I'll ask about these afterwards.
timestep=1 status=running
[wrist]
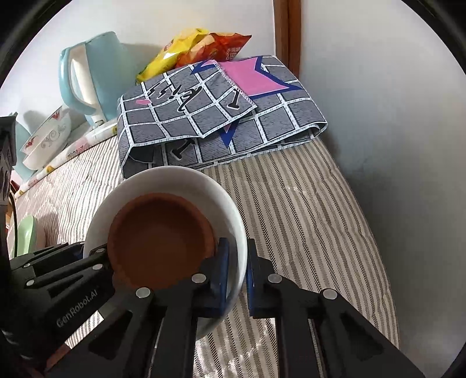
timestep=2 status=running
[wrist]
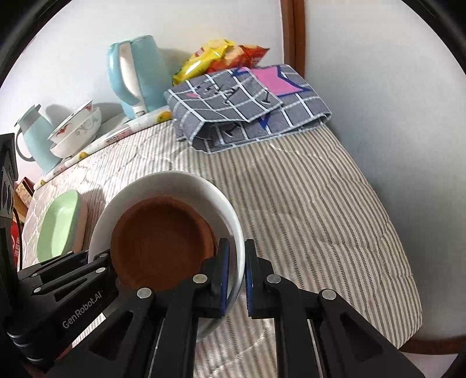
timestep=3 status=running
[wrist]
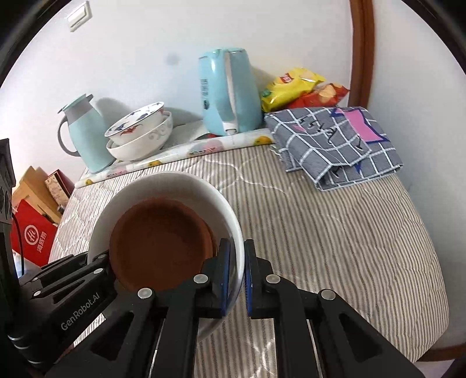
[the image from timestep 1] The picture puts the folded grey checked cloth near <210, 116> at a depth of 201 mm.
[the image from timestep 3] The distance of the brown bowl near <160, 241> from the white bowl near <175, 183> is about 45 mm.
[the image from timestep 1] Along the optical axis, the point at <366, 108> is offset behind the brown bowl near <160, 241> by 101 mm.
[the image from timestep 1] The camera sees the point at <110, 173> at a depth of 217 mm.
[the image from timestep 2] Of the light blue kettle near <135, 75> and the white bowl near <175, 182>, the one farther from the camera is the light blue kettle.
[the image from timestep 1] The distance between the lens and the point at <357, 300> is 114 mm.
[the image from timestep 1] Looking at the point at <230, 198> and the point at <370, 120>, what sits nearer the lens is the point at <230, 198>.
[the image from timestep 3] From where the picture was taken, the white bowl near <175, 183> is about 130 mm away.
